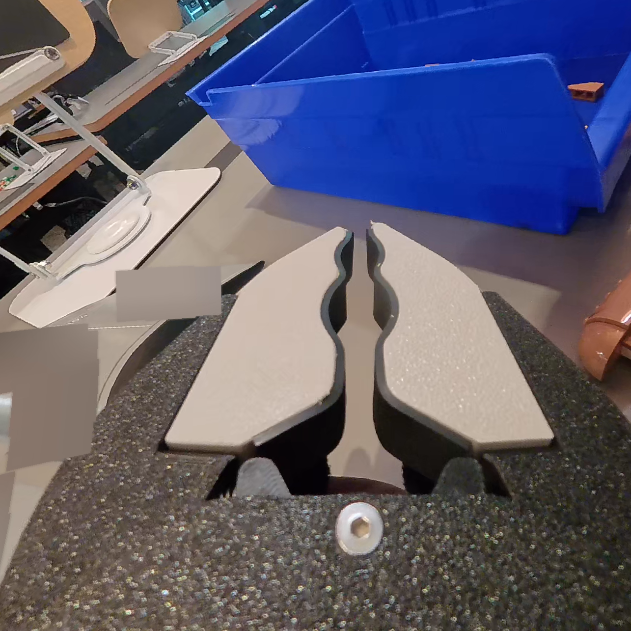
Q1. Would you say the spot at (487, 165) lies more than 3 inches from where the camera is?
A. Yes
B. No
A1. A

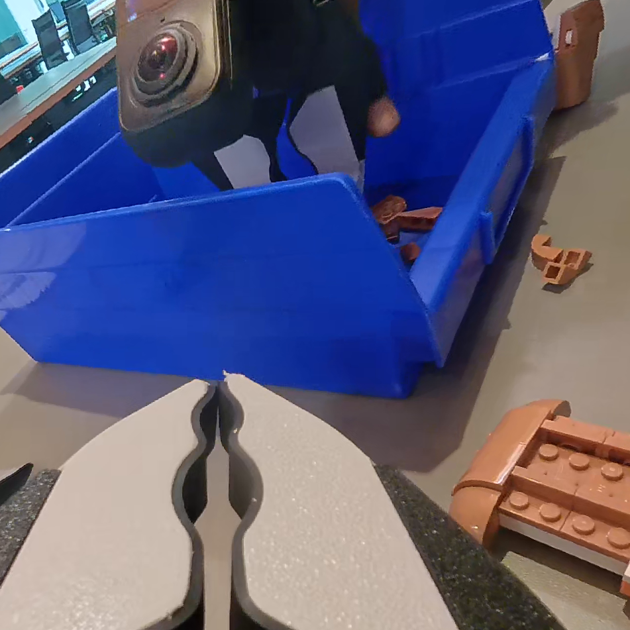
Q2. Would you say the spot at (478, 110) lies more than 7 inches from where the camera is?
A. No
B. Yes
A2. B

